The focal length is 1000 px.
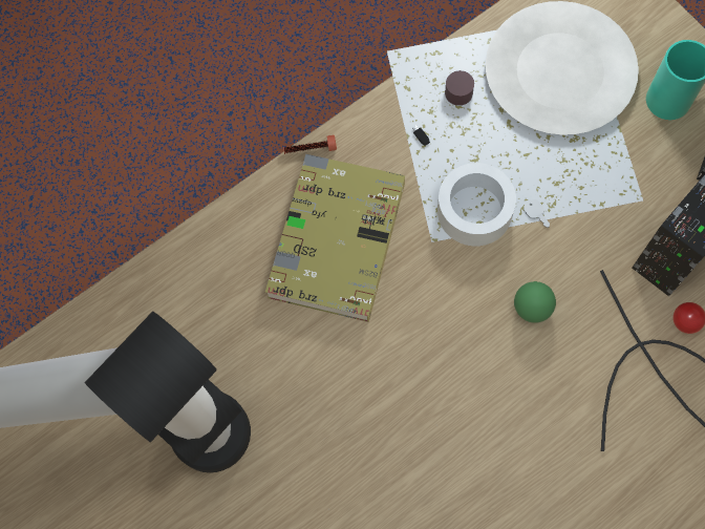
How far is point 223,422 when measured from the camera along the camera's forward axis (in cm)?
120.6

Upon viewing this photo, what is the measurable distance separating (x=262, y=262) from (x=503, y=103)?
42.5 cm

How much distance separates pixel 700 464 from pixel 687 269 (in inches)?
10.18

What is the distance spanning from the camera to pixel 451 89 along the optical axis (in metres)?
1.467

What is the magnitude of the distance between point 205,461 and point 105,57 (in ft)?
4.671

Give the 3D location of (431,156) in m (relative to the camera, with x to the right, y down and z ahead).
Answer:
(0.116, -0.158, 1.467)

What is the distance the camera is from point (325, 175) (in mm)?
1432

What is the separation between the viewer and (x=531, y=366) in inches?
53.52

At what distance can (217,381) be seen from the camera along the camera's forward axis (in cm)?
137.1

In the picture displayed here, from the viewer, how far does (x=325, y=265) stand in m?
1.388

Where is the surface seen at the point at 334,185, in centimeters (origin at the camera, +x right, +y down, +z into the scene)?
(-2.6, -11.3, 142.7)

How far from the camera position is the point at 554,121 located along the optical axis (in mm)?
1464

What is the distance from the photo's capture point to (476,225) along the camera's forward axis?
137.8 centimetres

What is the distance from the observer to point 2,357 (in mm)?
1396

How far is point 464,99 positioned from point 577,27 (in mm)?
215

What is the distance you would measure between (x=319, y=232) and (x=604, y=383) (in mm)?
442

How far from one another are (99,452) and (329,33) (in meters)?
1.385

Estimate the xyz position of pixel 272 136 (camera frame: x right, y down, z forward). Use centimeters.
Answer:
(-18.9, -29.9, 234.3)
